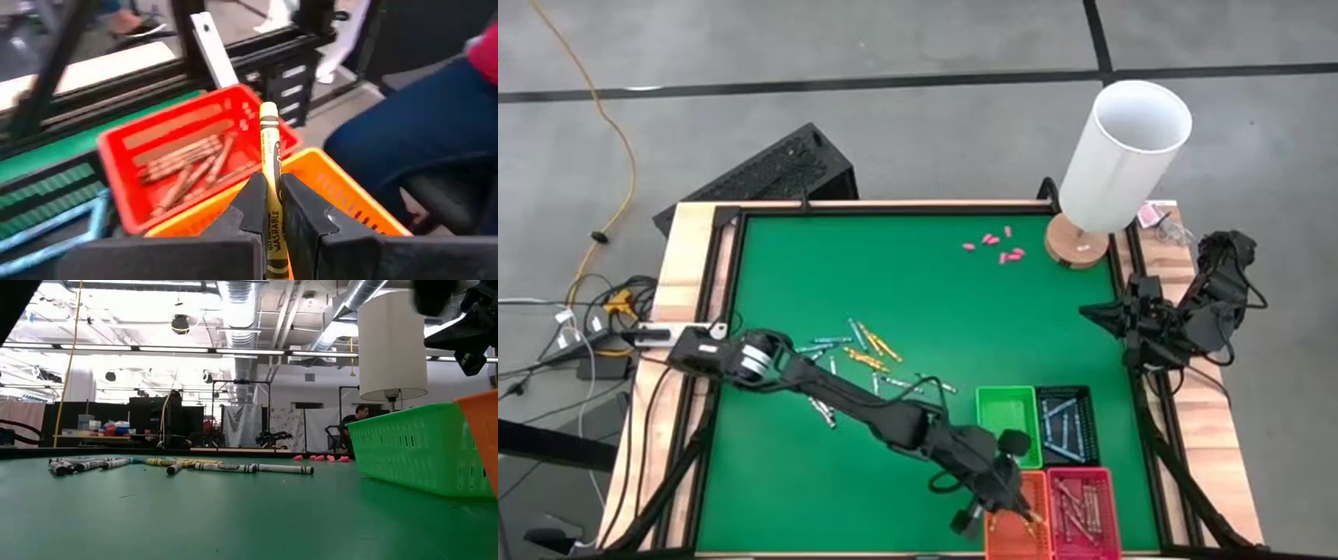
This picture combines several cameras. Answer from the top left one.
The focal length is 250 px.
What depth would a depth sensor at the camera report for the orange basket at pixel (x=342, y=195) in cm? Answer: 20.9
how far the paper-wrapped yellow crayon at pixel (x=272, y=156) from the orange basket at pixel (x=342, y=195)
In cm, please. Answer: 13.1
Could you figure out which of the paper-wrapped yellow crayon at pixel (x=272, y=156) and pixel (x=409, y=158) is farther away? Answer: pixel (x=409, y=158)
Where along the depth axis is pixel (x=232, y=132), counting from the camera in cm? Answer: 29.7
